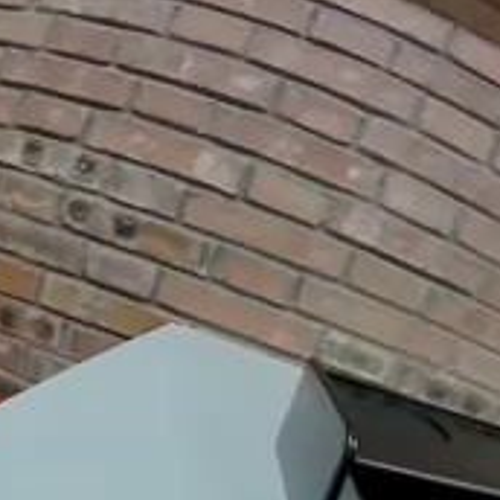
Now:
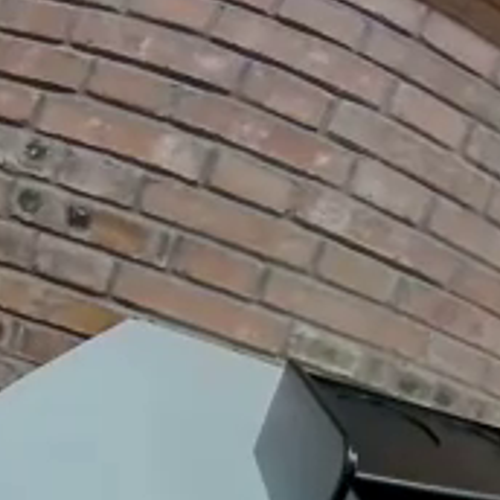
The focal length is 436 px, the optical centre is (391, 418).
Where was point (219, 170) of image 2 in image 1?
[256, 183]
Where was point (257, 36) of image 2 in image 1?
[290, 56]
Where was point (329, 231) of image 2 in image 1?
[361, 242]
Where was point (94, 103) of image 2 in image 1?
[139, 120]
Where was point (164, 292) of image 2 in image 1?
[204, 298]
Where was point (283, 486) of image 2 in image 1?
[296, 479]
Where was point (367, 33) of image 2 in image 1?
[396, 51]
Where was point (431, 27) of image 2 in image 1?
[458, 43]
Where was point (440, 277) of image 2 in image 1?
[469, 287]
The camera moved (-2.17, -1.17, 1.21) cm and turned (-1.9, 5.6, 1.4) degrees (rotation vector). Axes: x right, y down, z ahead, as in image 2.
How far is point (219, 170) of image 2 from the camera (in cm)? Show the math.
Same point in image 1: (256, 183)
Lens distortion: too large to triangulate
Depth by eye ≈ 47.8 cm
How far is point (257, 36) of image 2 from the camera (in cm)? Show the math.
Same point in image 1: (290, 56)
Lens distortion: too large to triangulate
Depth by eye ≈ 42.5 cm
